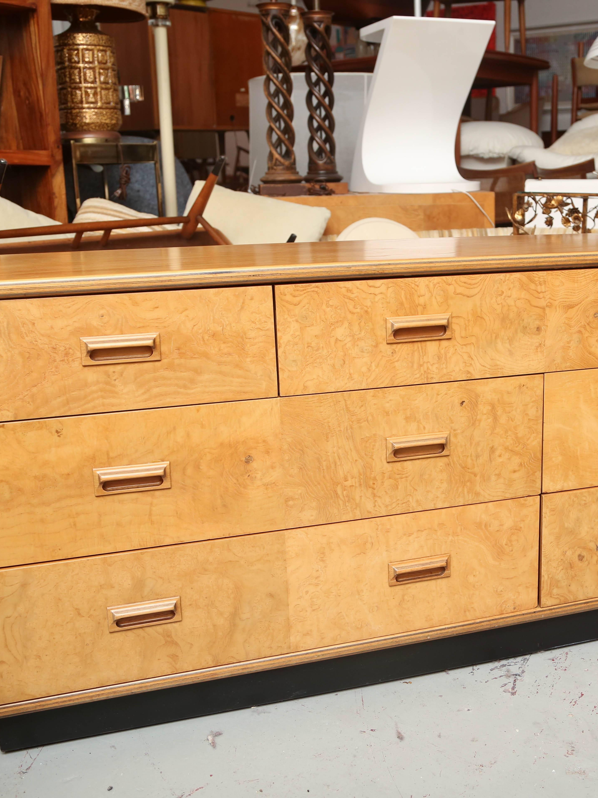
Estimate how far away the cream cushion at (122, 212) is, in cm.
266.4
